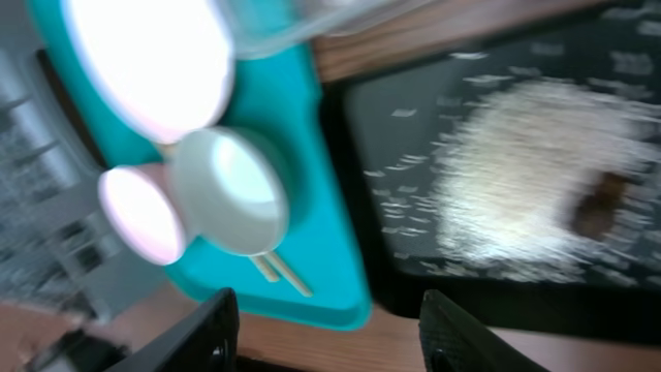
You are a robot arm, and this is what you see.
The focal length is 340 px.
Along the approach vector, what's the offset from the TCP to the black tray at (606, 308)? Roughly is fine.
Approximately 0.09 m.
To get my fingers lined up with the black tray at (606, 308), which way and how far do I move sideways? Roughly is fine.
Probably 0.18 m to the right.
In the end effector frame, what up/down move lines me up with the black tray at (606, 308)? Roughly is fine.
Should be 0.09 m down.
